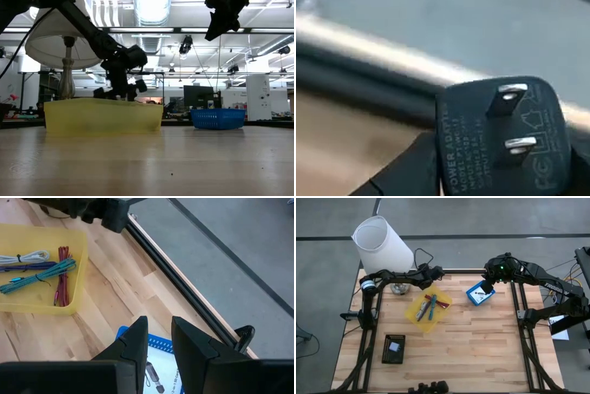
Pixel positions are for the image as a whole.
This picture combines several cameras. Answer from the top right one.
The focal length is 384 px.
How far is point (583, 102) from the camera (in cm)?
130.6
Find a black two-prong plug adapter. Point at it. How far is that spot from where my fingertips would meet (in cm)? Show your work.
Where the fingertips would meet: at (502, 150), depth ≈ 11.0 cm
Black two-prong plug adapter: at (502, 148), depth ≈ 9.0 cm
Forward = object depth − fingertip depth = 9.0 − 11.0 = -2.0 cm
Right of the fingertips ≈ -0.2 cm
Down from the fingertips ≈ -0.4 cm
Distance = √(forward² + right² + down²) = √((-2.0)² + (-0.2)² + (-0.4)²) = 2.0 cm
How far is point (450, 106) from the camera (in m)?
0.093
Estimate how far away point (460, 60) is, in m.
1.232
